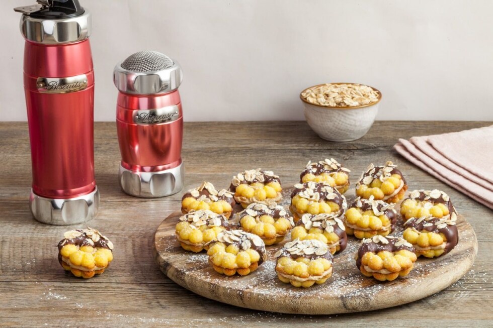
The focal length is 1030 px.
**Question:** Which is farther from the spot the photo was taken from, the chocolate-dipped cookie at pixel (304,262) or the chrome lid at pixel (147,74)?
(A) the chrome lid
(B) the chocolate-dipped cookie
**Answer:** A

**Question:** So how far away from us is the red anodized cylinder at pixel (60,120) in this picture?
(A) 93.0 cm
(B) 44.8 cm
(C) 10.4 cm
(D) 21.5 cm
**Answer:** A

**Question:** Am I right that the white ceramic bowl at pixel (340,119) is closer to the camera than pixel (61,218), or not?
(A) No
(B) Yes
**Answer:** A

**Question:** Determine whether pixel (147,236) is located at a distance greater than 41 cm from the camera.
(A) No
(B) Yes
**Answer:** B

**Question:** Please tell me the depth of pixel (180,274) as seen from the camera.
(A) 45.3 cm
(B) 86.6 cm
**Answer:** B

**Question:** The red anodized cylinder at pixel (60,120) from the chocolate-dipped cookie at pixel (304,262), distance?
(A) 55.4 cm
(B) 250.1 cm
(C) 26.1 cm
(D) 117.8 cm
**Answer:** C

